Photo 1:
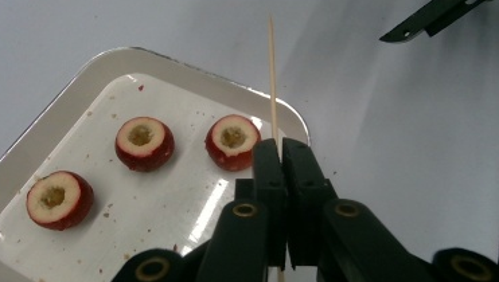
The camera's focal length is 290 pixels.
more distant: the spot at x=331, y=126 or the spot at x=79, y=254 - The spot at x=331, y=126.
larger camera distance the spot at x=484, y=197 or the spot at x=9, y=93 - The spot at x=9, y=93.
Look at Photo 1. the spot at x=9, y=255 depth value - 150mm.
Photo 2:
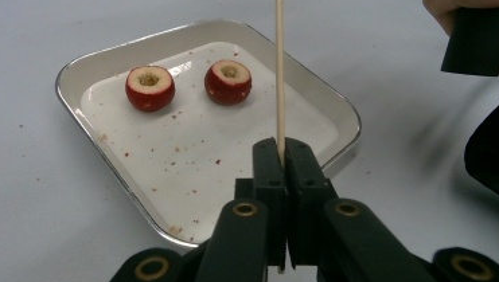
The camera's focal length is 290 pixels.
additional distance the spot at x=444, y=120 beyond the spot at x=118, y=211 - 96mm.
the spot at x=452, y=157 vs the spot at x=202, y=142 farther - The spot at x=452, y=157.
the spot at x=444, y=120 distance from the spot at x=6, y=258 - 300mm.
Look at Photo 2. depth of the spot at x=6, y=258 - 124mm.
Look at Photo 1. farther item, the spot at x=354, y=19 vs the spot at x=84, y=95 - The spot at x=354, y=19.
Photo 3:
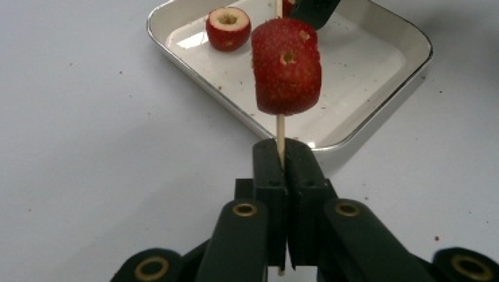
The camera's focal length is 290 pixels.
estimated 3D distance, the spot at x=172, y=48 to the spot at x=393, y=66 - 153mm.
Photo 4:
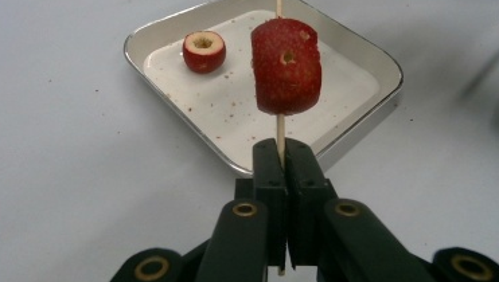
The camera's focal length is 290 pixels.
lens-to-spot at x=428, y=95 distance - 218mm.
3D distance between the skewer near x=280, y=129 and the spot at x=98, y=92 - 146mm.
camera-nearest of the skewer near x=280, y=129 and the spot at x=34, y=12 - The skewer near x=280, y=129.
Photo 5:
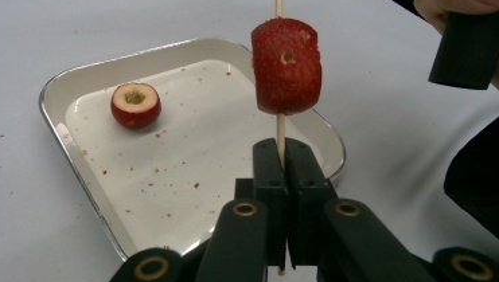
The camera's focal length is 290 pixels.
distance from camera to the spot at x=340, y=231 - 62mm.
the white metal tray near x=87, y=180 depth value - 151mm.
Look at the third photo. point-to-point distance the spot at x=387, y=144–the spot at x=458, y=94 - 76mm.
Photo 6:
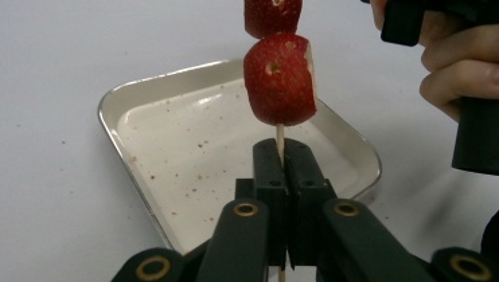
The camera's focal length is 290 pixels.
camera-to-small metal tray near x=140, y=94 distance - 211mm.
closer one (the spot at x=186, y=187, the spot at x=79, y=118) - The spot at x=186, y=187.
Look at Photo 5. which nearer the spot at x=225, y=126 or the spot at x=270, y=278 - The spot at x=270, y=278.
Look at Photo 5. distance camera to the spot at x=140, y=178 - 164mm.
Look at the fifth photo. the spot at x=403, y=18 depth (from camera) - 405mm.
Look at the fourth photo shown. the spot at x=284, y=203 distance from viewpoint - 77mm.
